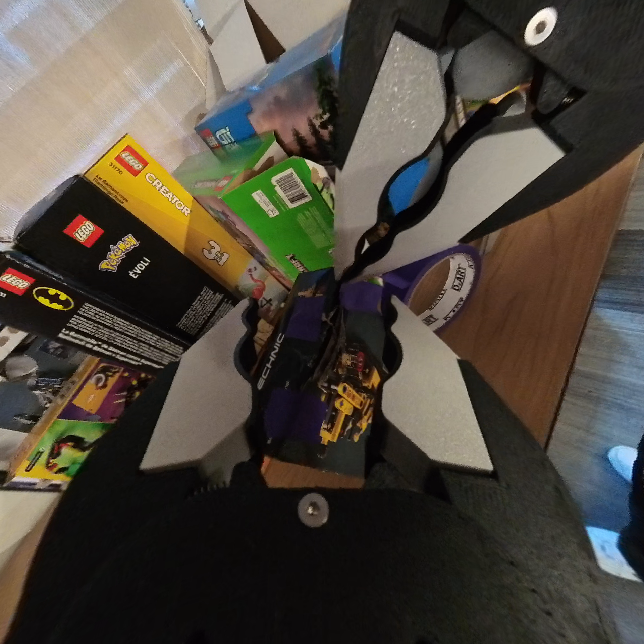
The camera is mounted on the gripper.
<question>From this vantage point, how far off is the spot at pixel (372,598)?
A: 1.6 in
B: 2.3 in
C: 1.1 in</question>
<answer>A</answer>
<question>Tell me which of the spot at pixel (351,191) and the spot at pixel (610,361) is more distant from the lens.
A: the spot at pixel (610,361)
B: the spot at pixel (351,191)</question>
<answer>A</answer>
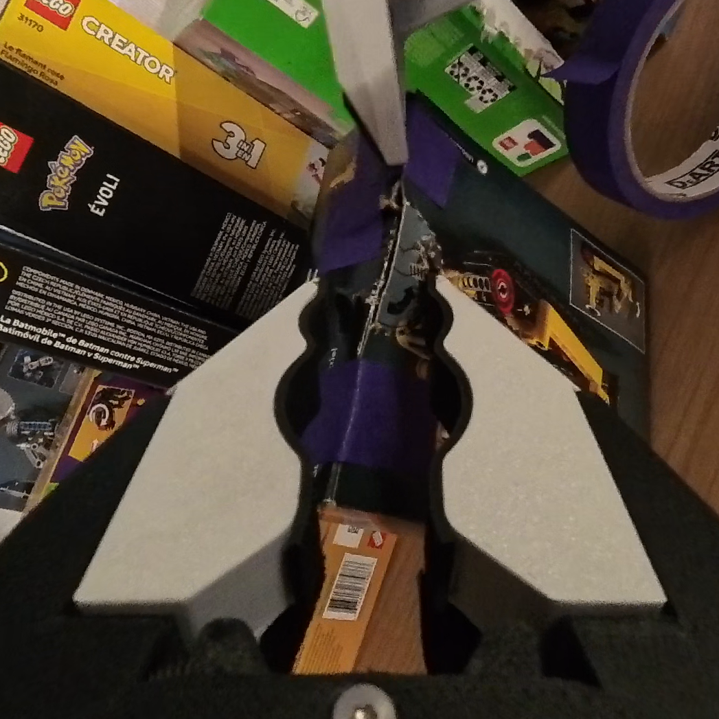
<question>From this vantage point, how far off is the spot at pixel (468,8)?
A: 16.8 in
B: 9.2 in</question>
<answer>B</answer>
<question>Tell me which of the spot at pixel (275,402) and the spot at pixel (212,318) is more distant from the lens.
A: the spot at pixel (212,318)
B: the spot at pixel (275,402)</question>
<answer>A</answer>
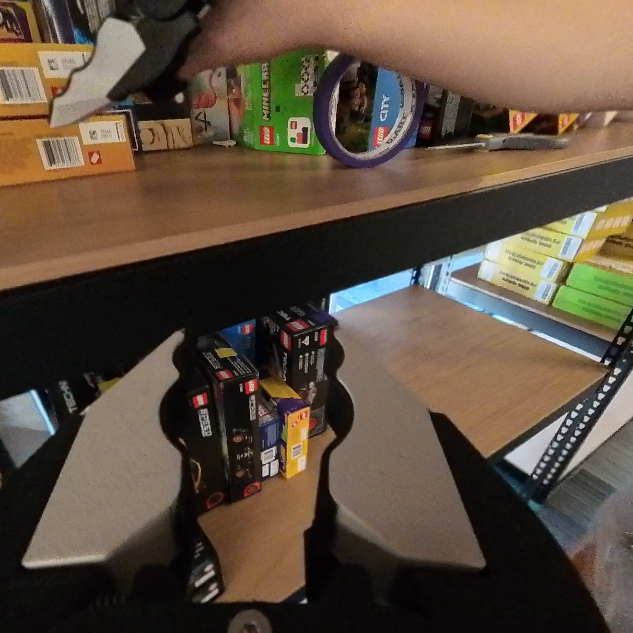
<question>From this vantage point, how far off is the spot at pixel (457,564)?
A: 0.6 in
B: 2.4 in
C: 1.2 in
D: 5.0 in</question>
<answer>B</answer>
<question>Tell me which of the spot at pixel (612,491) and the spot at pixel (368,254) is more distant from the lens.
A: the spot at pixel (612,491)
B: the spot at pixel (368,254)</question>
<answer>A</answer>
